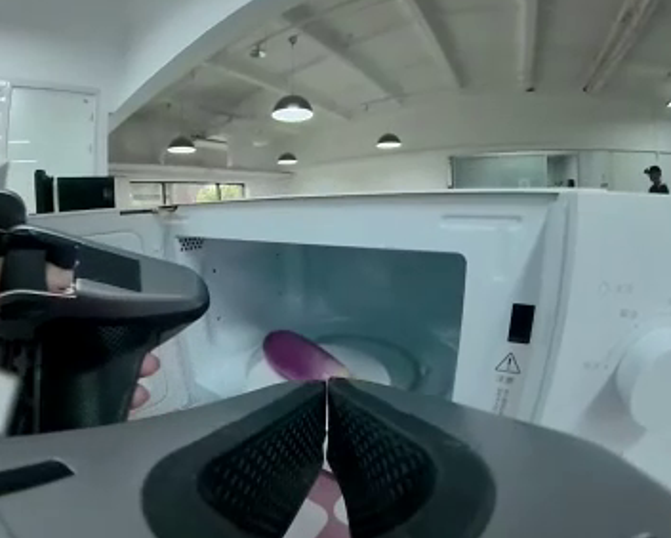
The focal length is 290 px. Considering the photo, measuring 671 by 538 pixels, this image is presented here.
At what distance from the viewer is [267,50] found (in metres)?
3.317

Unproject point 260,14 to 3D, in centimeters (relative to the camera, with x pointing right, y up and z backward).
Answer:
(-43.9, 146.0, -125.9)

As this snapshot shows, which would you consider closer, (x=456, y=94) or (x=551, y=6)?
(x=551, y=6)

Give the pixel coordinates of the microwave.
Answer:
(620, 310)

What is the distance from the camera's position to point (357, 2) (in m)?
2.570

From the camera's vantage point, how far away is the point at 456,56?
12.070 ft

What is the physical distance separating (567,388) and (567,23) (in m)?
4.844

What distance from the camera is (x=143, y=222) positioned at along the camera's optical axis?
26.2 centimetres

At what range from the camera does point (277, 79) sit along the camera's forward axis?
4.059 metres

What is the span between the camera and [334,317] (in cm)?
49.8

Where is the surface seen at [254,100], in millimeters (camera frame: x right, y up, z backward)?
(-1524, 3129, -4699)

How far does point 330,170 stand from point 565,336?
21.159 feet

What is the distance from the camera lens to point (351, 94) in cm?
485.0

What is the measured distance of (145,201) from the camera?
17.192ft

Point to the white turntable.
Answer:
(380, 371)

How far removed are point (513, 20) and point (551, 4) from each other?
0.589m

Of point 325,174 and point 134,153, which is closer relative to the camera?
point 134,153

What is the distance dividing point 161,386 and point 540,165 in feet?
20.516

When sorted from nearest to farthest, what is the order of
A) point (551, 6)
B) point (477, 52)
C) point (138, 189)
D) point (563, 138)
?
1. point (551, 6)
2. point (477, 52)
3. point (563, 138)
4. point (138, 189)
